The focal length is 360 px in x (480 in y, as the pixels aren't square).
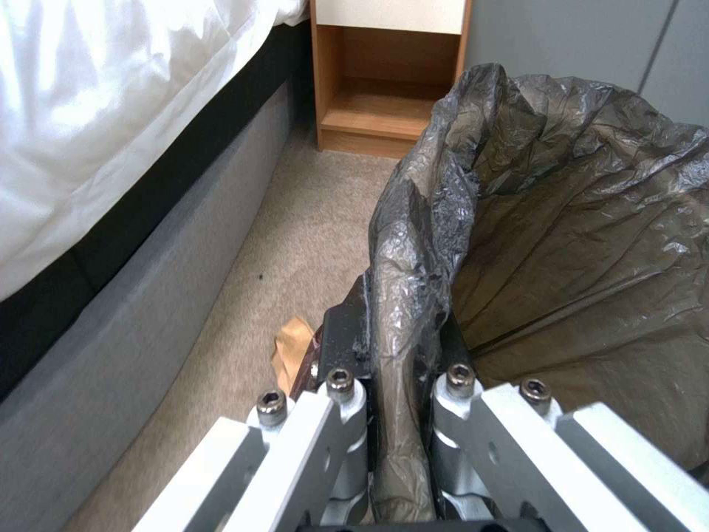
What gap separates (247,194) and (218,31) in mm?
330

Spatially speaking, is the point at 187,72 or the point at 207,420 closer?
the point at 187,72

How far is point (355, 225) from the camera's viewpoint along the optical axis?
91.5 cm

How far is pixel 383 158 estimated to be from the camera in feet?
3.612

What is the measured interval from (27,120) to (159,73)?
0.164 meters

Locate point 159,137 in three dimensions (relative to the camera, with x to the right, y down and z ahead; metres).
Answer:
(-0.275, -0.140, 0.505)

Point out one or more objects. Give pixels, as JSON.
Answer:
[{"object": "bin", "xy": [577, 244]}]

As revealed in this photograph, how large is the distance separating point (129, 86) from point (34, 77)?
0.099m

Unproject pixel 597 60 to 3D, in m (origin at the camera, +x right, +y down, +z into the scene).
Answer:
(0.723, -0.465, 1.056)

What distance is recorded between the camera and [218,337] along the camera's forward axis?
70.7 cm

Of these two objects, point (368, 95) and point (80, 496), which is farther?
point (368, 95)

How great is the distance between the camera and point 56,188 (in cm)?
37.9

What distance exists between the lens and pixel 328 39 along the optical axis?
3.491 ft

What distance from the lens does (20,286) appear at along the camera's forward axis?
1.225 feet

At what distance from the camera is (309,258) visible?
2.762 ft

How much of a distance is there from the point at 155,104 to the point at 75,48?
10.9cm

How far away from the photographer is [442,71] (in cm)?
123.4

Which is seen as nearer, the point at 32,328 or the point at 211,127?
the point at 32,328
